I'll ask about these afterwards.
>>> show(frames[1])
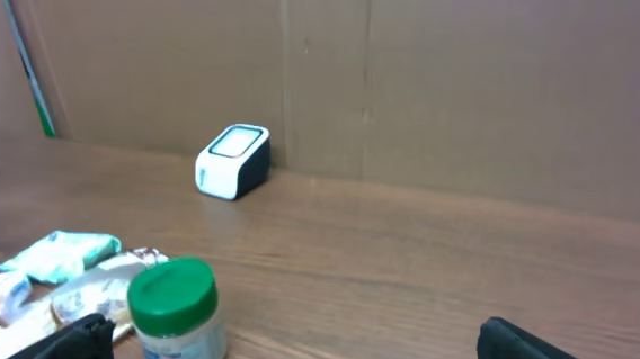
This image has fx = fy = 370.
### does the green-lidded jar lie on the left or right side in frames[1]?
Left

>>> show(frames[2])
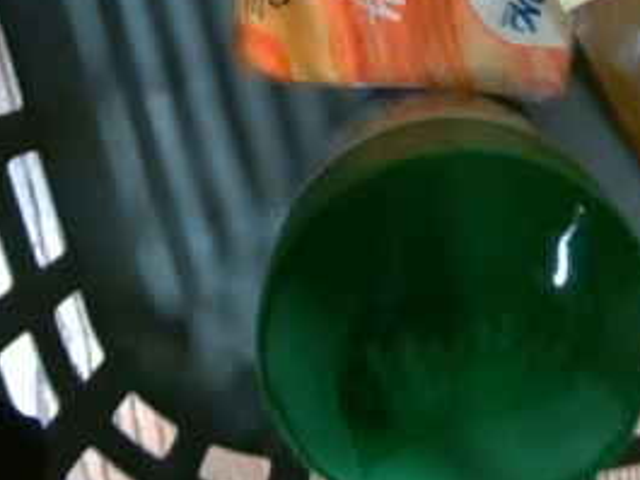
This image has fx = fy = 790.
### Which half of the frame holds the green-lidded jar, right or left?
Right

